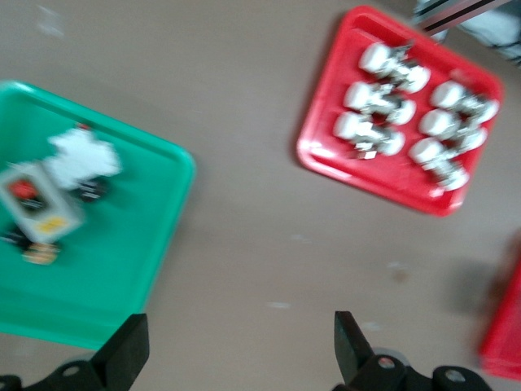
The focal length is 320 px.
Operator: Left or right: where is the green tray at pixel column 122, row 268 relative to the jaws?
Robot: Left.
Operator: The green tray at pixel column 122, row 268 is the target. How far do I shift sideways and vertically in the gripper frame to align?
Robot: 207 mm left and 73 mm down.
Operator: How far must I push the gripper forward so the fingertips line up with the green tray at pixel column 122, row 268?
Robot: ~315 mm.
